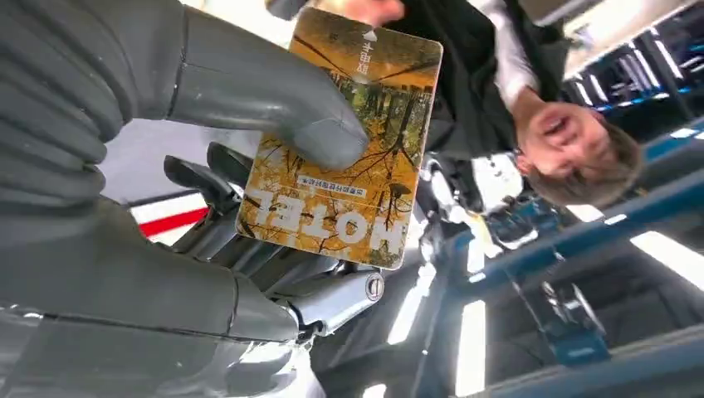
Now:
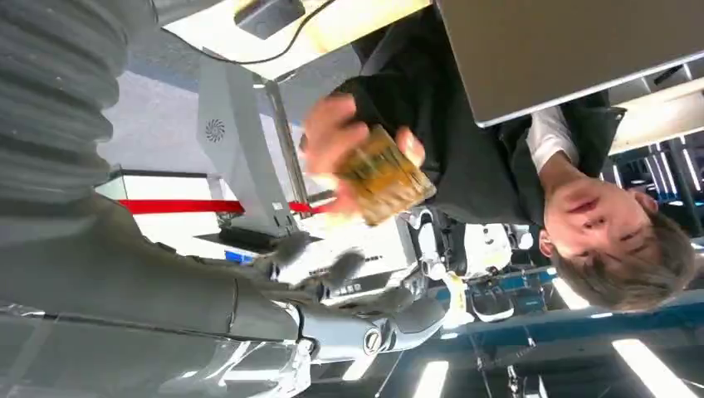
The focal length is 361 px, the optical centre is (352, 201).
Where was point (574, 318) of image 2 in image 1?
[591, 228]
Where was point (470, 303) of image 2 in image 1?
[494, 236]
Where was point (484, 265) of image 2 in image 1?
[499, 198]
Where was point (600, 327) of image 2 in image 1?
[616, 229]
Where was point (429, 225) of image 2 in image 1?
[439, 173]
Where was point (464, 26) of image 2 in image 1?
out of view
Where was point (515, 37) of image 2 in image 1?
out of view
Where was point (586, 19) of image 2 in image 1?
out of view
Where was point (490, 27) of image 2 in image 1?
out of view
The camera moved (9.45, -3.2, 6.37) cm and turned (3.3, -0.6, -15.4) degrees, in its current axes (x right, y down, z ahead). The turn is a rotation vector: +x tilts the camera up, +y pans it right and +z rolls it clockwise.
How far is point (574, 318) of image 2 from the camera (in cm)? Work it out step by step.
In image 1: (591, 228)
Lens distortion: small
Corrected for the turn = (591, 228) rotated by (-3.3, 0.6, 15.4) degrees = (580, 313)
Shift in x = 580 - 574 = 6 px, too small to triangulate
Estimated depth ≈ 345.4 cm
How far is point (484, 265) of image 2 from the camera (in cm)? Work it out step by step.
In image 1: (499, 198)
Lens distortion: small
Corrected for the turn = (499, 198) rotated by (-3.3, 0.6, 15.4) degrees = (497, 259)
Shift in x = 497 - 484 = 13 px
Pixels from centre = 497 - 352 = 145 px
Depth = (focal length · move right - pixels from centre · move ahead) / shift = (361 · 9.45 - 145 · 6.37) / 13 = (3411.45 - 923.65) / 13 = 2487.8 / 13 = 191.4 cm
